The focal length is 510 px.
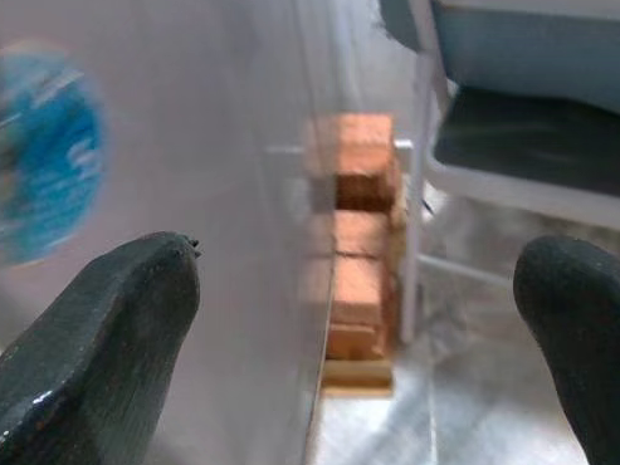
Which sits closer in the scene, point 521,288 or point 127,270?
point 127,270

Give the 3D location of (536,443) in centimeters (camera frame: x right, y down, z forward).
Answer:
(33.8, 31.4, 75.5)

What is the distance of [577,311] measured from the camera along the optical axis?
0.08 m

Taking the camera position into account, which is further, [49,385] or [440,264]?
[440,264]

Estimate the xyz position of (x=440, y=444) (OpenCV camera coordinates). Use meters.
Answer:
(0.198, 0.322, 0.774)

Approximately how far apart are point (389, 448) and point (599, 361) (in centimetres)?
77.8

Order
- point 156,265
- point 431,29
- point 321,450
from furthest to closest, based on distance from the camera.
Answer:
point 321,450 → point 431,29 → point 156,265

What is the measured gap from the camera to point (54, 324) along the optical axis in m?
0.07

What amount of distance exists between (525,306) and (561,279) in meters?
0.01

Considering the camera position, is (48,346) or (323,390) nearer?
(48,346)

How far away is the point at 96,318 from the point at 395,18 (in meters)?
0.71

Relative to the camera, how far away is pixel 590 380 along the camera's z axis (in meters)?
0.08

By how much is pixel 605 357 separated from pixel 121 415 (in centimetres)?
6.8

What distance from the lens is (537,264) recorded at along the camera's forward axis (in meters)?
0.09

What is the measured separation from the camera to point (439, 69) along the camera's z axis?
0.72m

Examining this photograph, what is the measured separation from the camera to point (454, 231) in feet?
3.23

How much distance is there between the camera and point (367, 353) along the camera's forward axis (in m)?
0.86

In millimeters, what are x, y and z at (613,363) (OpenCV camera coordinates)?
(42, 18, 70)

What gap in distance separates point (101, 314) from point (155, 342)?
1.7 cm

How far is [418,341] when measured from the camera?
88.8 cm

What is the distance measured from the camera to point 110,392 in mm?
66

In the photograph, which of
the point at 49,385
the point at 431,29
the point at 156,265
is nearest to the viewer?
the point at 49,385
